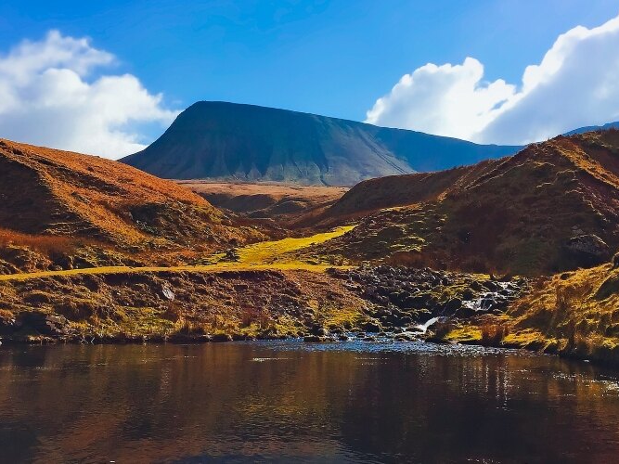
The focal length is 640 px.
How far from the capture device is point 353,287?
75857 mm

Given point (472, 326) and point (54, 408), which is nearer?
point (54, 408)

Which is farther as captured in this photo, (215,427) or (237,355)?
(237,355)

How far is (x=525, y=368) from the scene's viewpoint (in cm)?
4355

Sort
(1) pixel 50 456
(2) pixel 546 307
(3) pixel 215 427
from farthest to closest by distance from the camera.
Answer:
(2) pixel 546 307 → (3) pixel 215 427 → (1) pixel 50 456

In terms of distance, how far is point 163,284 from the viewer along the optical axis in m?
65.0

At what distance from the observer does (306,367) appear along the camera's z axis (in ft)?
141

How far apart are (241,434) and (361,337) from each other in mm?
37036

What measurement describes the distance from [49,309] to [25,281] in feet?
14.7

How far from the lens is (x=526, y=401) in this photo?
32.7 m

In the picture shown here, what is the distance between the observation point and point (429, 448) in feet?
79.0

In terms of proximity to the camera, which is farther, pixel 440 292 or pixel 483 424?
pixel 440 292

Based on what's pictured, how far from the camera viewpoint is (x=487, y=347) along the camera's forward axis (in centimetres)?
5702

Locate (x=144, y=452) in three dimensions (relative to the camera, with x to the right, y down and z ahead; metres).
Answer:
(-6.05, 8.07, 23.01)

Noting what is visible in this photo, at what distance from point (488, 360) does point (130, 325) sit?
31.9 meters

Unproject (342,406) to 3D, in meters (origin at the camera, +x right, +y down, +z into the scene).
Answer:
(1.62, 8.54, 31.10)

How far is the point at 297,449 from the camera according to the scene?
24.0m

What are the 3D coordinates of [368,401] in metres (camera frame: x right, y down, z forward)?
(2.99, 8.58, 32.32)

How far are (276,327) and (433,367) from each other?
2376 cm

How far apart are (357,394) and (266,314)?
33.4 meters

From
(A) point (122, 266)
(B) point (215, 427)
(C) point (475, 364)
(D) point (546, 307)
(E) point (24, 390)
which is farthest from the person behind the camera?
(A) point (122, 266)

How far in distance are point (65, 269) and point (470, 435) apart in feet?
201

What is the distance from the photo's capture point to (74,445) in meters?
23.6
